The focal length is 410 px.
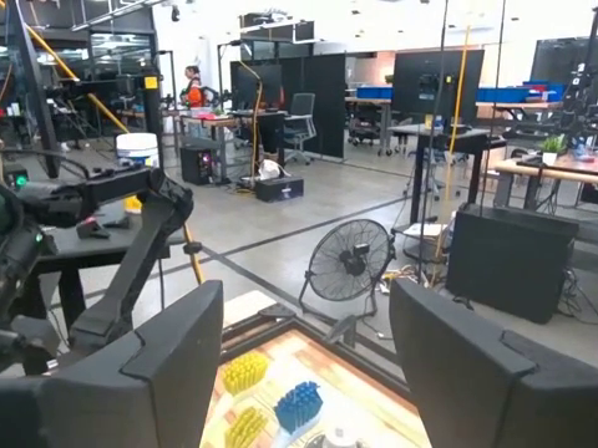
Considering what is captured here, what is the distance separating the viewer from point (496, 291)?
2505mm

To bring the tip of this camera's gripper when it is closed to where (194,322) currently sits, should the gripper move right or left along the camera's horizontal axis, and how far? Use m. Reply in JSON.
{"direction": "left", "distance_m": 0.023}

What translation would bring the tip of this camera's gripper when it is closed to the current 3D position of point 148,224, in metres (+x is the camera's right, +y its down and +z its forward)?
(-0.265, -0.018, 0.577)

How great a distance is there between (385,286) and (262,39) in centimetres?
417.1

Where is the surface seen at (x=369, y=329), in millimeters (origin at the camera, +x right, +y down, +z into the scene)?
(404, 611, 2368)

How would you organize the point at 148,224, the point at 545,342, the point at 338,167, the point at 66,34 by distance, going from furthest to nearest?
1. the point at 338,167
2. the point at 66,34
3. the point at 545,342
4. the point at 148,224

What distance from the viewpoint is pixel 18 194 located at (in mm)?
445

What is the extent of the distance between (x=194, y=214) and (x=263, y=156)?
1.528 meters

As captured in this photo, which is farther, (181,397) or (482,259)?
(482,259)

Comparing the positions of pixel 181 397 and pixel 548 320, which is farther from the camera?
pixel 548 320

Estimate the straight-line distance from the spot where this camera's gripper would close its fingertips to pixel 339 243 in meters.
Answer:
2.283

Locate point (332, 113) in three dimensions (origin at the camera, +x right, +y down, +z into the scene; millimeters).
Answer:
(471, -1605, 5928)

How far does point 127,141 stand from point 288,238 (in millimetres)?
2662

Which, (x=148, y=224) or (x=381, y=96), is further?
(x=381, y=96)

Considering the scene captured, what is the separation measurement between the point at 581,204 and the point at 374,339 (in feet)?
9.389

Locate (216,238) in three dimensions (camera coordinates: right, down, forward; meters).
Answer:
(-0.765, 0.132, 3.670)

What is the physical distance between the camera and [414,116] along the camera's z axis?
130.63 inches

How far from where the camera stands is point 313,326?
2.792ft

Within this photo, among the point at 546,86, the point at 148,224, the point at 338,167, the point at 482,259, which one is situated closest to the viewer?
the point at 148,224

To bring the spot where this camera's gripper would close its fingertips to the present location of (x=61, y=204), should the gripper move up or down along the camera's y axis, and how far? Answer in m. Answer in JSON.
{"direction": "up", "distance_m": 0.043}

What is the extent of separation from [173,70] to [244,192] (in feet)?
6.452

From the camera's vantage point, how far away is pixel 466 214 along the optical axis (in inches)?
98.48

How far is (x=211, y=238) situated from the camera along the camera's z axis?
3670mm

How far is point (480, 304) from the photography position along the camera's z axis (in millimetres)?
2586

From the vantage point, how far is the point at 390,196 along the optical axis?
4949mm

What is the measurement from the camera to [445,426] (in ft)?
0.267

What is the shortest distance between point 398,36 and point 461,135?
306.1 cm
